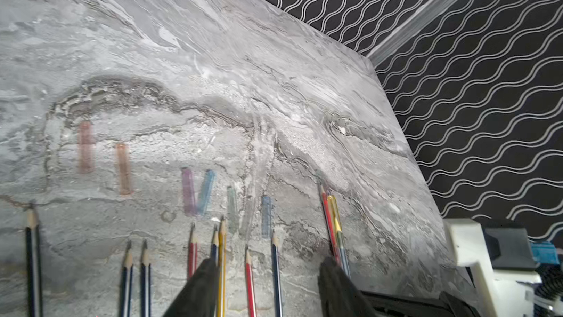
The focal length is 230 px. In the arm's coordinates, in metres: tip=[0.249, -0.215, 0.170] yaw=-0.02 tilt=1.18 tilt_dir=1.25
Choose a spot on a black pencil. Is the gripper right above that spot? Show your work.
Black pencil: at (35, 315)
Going straight down, the gripper lands at: (165, 296)
Gap right in the picture ≈ -0.079 m
Gap up in the picture ≈ -0.012 m
Picture right, in the arm's axes = (cos(yaw), sin(yaw)) = (cos(-0.02), sin(-0.02)) = (1.000, -0.020)
Picture up, in the arm's axes = (-sin(yaw), cos(yaw)) = (0.020, 1.000)
Move = gap right × picture right + gap up × picture up = -0.079 × (1.000, -0.020) + (-0.012) × (0.020, 1.000) = (-0.079, -0.010) m
New position = tip + move = (0.249, -0.215) + (-0.079, -0.010) = (0.170, -0.225) m
Distance to move = √((-0.079)² + (-0.010)²) = 0.080 m
Lined up (within 0.02 m)? 0.080 ≥ 0.02, so no
